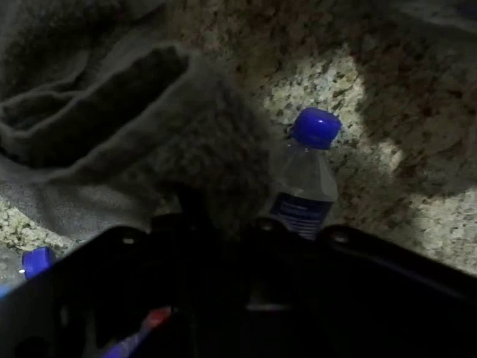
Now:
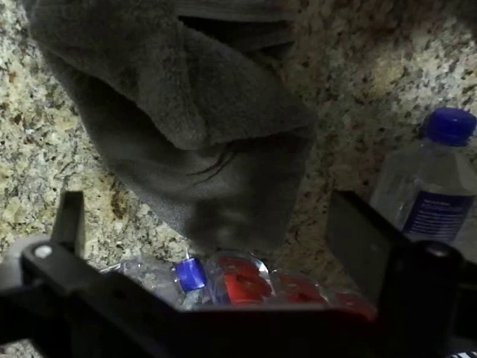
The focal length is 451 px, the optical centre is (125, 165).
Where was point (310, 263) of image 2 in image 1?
hidden
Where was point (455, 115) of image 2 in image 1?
[321, 116]
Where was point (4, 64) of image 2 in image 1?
out of view
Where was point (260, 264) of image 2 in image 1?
hidden
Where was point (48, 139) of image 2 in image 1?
out of view
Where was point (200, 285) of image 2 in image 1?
hidden
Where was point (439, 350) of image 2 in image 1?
on the gripper
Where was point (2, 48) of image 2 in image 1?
out of view
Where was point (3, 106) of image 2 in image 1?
out of view
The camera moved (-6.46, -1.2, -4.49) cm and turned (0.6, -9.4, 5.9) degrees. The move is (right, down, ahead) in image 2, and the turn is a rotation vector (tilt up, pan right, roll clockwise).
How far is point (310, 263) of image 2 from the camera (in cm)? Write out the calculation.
Match in image 1: hidden, so can't triangulate
Depth by eye ≈ 48.3 cm
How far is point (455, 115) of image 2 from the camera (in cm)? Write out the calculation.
Match in image 1: (321, 116)
Lens distortion: small
With the camera's turn undone = (321, 116) rotated by (-0.6, 9.4, -5.9) degrees = (409, 91)
Disparity in x = 409 − 455 = -46 px
Pixels from centre = 409 − 125 = 284 px
Depth = (focal length × move right − pixels from centre × move ahead) ÷ disparity = (451 × (-6.46) − 284 × (-4.49)) ÷ (-46) = (-2913.46 − (-1275.16)) ÷ (-46) = -1638.3 ÷ (-46) = 35.6 cm
